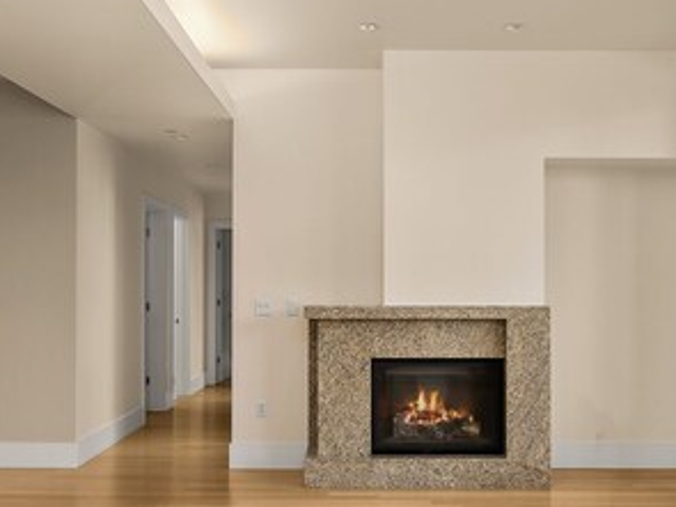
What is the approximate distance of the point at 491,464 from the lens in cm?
564

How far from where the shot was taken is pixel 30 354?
6.32 metres

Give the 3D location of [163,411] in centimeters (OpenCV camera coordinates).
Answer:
(-171, 156, 898)

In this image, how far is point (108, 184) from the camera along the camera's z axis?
7194 millimetres

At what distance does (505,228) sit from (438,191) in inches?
19.1

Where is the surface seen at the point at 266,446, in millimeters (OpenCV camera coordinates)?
(-488, 1328, 6258)

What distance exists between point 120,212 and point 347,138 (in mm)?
2272

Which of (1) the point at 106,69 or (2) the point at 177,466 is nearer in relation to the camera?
(1) the point at 106,69

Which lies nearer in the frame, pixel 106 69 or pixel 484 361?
pixel 106 69

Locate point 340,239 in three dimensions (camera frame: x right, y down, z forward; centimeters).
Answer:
(2, -9, 630)

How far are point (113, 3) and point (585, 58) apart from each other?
3294 millimetres

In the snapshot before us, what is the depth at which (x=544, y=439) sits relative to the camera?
5650 mm

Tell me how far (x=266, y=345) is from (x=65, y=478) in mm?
1572

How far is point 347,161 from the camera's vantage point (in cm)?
630

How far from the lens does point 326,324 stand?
5.82m

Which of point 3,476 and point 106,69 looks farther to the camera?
point 3,476

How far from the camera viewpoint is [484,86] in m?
5.89

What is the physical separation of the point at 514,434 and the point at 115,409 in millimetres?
3324

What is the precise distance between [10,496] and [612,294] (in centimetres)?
411

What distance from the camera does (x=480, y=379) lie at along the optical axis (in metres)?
5.95

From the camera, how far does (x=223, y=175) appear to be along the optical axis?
9.52 metres
